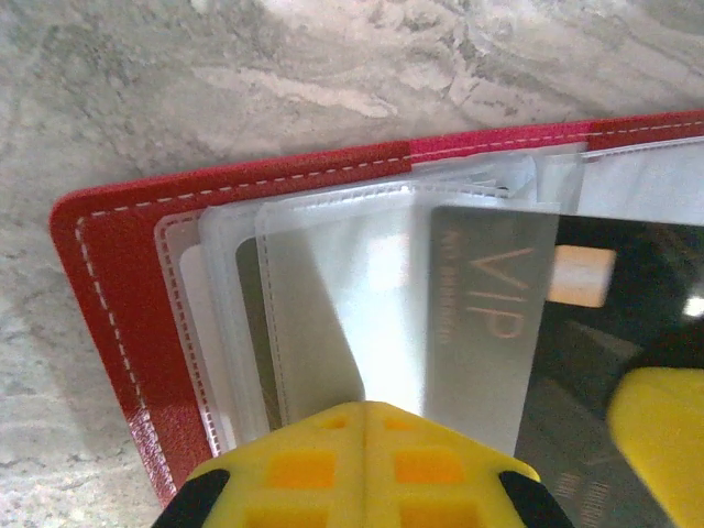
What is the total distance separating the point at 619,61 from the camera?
0.092 m

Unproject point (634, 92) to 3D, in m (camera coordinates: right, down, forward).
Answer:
(0.063, -0.039, 0.098)

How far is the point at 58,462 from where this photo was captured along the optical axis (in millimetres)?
83

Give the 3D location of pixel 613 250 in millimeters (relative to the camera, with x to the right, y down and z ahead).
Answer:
(45, -3, 76)

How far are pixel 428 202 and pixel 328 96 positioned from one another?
26 mm

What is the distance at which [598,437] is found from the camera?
0.270 feet

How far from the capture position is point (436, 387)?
0.096 metres

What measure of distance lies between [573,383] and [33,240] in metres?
0.097

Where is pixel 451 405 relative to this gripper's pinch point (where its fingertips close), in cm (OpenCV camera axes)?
(2.0, -0.3, 0.4)

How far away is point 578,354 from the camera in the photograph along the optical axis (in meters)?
0.081

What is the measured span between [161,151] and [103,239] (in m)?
0.016

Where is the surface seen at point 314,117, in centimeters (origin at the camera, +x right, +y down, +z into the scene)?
(-0.7, -2.5, 7.4)

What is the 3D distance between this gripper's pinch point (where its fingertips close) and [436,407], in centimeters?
1.8

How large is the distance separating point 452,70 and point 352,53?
0.020 m

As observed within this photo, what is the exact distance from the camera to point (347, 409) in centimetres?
8.5

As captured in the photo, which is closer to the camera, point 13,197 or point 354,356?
point 13,197

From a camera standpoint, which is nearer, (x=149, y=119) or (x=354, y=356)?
(x=149, y=119)

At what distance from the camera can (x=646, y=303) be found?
7.5 cm

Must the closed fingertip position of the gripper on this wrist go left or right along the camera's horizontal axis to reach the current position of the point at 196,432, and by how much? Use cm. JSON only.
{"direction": "left", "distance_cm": 3.2}

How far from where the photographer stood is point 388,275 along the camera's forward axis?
0.268ft

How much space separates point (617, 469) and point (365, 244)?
65 millimetres

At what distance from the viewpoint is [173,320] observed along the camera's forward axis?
0.238 feet

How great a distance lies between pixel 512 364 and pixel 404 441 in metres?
0.030
